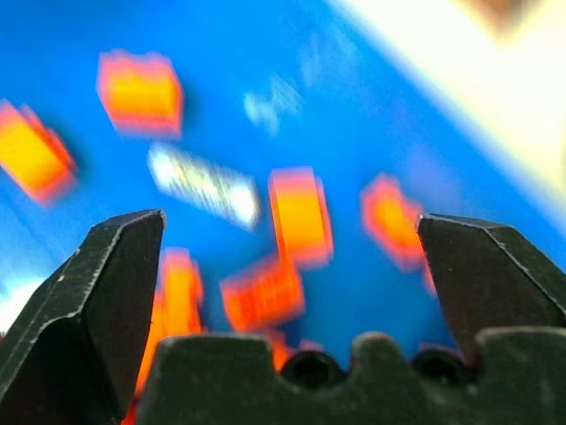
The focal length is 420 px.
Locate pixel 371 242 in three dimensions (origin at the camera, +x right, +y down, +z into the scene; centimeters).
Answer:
(4.0, 1.4, 19.2)

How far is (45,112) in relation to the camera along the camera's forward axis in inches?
7.26

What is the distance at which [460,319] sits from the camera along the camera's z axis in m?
0.087

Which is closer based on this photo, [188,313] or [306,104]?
[188,313]

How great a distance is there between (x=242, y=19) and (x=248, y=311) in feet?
0.500

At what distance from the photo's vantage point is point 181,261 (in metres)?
0.173

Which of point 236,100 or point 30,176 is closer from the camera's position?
point 30,176

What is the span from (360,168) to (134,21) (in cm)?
13.8

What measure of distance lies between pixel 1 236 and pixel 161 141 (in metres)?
0.079

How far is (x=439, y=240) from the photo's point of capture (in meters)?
0.096

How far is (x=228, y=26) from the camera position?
0.714 feet

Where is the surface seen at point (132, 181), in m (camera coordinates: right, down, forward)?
(-0.067, -0.014, 0.183)

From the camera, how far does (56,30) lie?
200 mm

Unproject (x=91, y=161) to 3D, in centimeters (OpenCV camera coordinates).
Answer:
(-8.6, -2.3, 18.2)

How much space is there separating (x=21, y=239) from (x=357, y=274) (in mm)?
145

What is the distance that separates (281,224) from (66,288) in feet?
0.416

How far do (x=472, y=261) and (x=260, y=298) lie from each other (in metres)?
0.104

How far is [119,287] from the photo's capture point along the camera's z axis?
6.9cm

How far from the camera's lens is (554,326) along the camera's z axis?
63mm

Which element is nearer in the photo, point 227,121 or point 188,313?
point 188,313

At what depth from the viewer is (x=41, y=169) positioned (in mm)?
166
